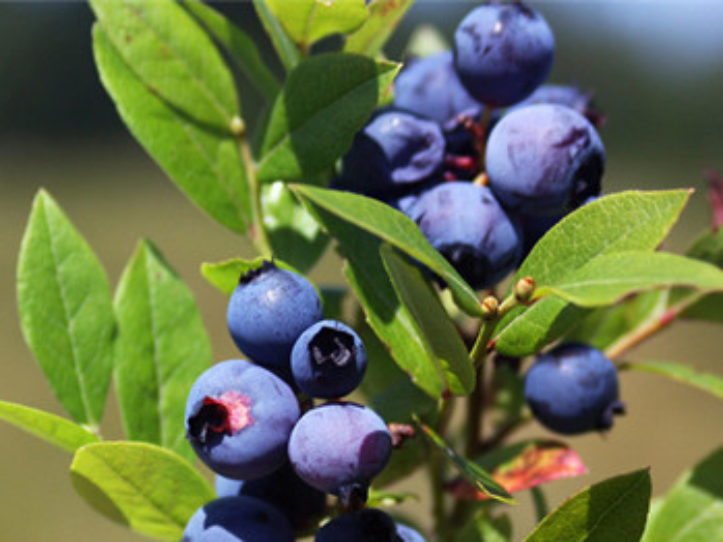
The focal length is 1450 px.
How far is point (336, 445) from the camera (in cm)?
13.3
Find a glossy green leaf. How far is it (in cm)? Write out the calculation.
Pixel: (67, 311)
Endpoints: (40, 191), (90, 425)
Size in pixels = √((90 - 40)² + (425 - 191)²) = 239 px
Actual size ≈ 2.7 cm
Depth = focal length × actual size / size in pixels = 1450 × 2.7 / 239 = 16.4 cm
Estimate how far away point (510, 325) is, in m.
0.144
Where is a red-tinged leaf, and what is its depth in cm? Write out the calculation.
Pixel: (529, 470)
Endpoints: (452, 493), (579, 456)
Size in pixels = √((579 - 452)² + (493 - 456)²) = 132 px
Actual size ≈ 1.5 cm
Depth = focal length × actual size / size in pixels = 1450 × 1.5 / 132 = 16.5 cm
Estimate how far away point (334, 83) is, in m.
0.155
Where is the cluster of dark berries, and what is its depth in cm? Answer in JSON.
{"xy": [295, 470], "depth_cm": 13.9}
